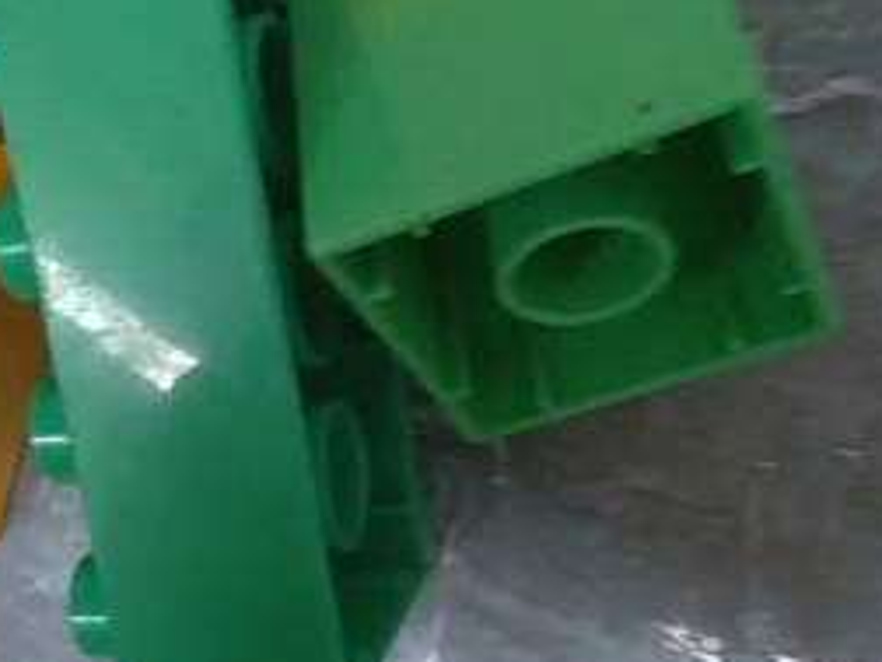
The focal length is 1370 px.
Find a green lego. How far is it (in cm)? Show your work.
Pixel: (554, 204)
Edges: (307, 220), (756, 74)
Size in the image = √((756 - 307)² + (220 - 74)²) = 472 px
Physical size ≈ 3.1 cm
Distance from the camera = focal length × physical size / size in the image = 1370 × 3.1 / 472 = 9.0 cm
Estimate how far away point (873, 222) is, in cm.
11.3
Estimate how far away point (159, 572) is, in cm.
10.5
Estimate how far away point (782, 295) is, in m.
0.10
